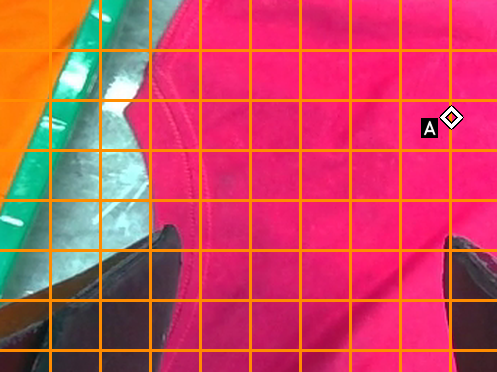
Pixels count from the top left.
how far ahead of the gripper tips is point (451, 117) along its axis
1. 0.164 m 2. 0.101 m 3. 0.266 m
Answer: 1.
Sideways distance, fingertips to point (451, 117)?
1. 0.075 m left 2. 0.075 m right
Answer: 2.
